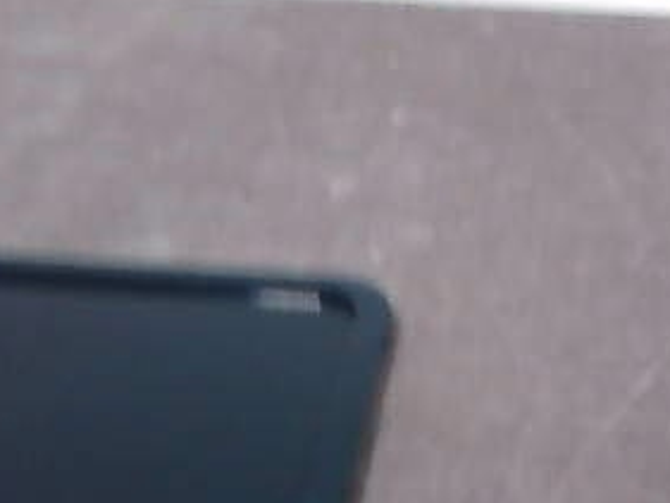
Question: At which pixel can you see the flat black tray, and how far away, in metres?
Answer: (x=10, y=437), 0.332m

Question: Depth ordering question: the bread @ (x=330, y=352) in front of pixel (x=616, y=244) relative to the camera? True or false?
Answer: not visible

